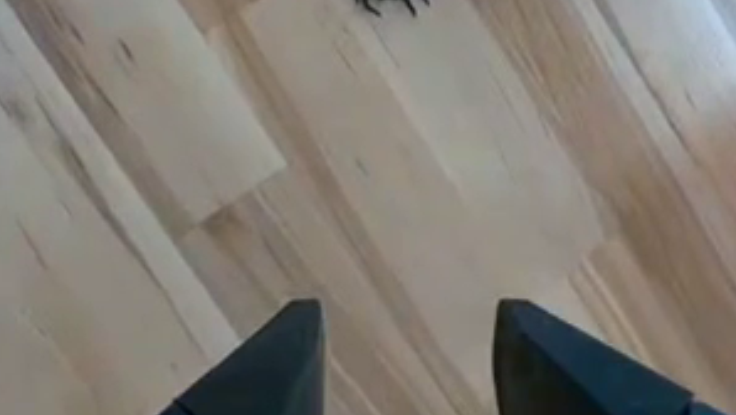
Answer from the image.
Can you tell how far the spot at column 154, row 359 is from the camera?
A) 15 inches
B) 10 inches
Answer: B)
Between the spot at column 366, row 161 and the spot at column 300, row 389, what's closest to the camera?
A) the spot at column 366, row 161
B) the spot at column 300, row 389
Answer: B)
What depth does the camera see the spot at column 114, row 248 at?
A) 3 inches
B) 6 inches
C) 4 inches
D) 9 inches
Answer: D)
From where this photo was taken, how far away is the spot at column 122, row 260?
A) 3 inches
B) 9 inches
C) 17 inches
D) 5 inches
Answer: B)
